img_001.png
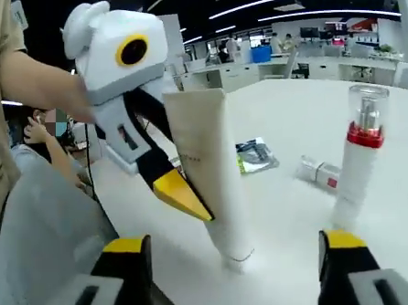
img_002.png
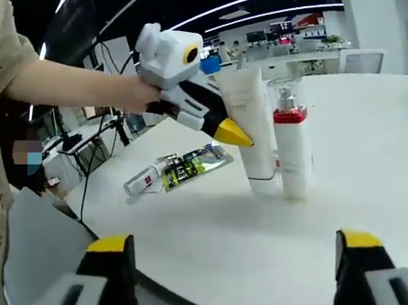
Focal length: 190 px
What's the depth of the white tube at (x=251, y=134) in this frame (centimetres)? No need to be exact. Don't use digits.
Twenty-four centimetres.
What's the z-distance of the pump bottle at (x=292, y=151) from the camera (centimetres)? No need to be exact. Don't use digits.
Twenty-one centimetres.
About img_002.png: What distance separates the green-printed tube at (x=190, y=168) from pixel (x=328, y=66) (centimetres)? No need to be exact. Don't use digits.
Four hundred seventy-three centimetres.
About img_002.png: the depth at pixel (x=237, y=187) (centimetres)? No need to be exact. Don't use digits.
Thirty-two centimetres.
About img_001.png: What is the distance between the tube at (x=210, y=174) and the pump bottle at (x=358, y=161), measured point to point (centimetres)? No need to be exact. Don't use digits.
Thirteen centimetres.
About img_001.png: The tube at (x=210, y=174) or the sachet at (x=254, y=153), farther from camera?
The sachet.
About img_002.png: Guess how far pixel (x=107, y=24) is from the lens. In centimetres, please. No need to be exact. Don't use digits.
Three hundred thirteen centimetres.
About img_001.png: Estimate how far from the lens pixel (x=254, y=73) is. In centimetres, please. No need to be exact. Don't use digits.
Two hundred fifty-eight centimetres.
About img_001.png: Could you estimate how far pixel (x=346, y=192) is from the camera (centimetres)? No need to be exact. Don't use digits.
Sixteen centimetres.
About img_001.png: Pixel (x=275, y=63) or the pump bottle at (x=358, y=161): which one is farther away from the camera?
Pixel (x=275, y=63).
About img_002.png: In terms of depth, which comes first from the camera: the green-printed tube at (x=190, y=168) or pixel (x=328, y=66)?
The green-printed tube at (x=190, y=168).
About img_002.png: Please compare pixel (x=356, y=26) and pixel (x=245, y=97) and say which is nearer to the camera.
Pixel (x=245, y=97).
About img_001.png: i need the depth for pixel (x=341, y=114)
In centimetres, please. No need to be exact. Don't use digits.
Forty-five centimetres.
